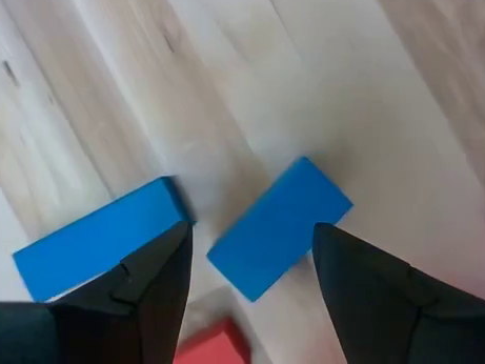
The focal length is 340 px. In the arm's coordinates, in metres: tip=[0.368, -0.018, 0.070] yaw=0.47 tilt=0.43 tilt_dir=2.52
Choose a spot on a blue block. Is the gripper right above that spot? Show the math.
Blue block: at (264, 244)
Where the gripper would land: (264, 226)
Error right in the image ≈ 0.000 m
Error up in the image ≈ -0.008 m
Image right, in the arm's axes = (cos(yaw), sin(yaw)) = (cos(0.47), sin(0.47)) = (0.892, 0.453)
Image up, in the arm's axes = (-sin(yaw), cos(yaw)) = (-0.453, 0.892)
Move = error right × image right + error up × image up = 0.000 × (0.892, 0.453) + (-0.008) × (-0.453, 0.892) = (0.004, -0.007) m
Goal = tip + move = (0.368, -0.018) + (0.004, -0.007) = (0.372, -0.025) m
Distance to move = √(0.004² + (-0.007)²) = 0.008 m
Lined up (within 0.02 m)? 0.008 < 0.02, so yes
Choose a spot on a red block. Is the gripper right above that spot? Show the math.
Red block: at (217, 347)
Where the gripper would land: (264, 226)
Error right in the image ≈ -0.024 m
Error up in the image ≈ -0.061 m
Image right, in the arm's axes = (cos(yaw), sin(yaw)) = (cos(0.47), sin(0.47)) = (0.892, 0.453)
Image up, in the arm's axes = (-sin(yaw), cos(yaw)) = (-0.453, 0.892)
Move = error right × image right + error up × image up = -0.024 × (0.892, 0.453) + (-0.061) × (-0.453, 0.892) = (0.006, -0.065) m
Goal = tip + move = (0.368, -0.018) + (0.006, -0.065) = (0.374, -0.083) m
Distance to move = √(0.006² + (-0.065)²) = 0.065 m
Lined up (within 0.02 m)? 0.065 ≥ 0.02, so no
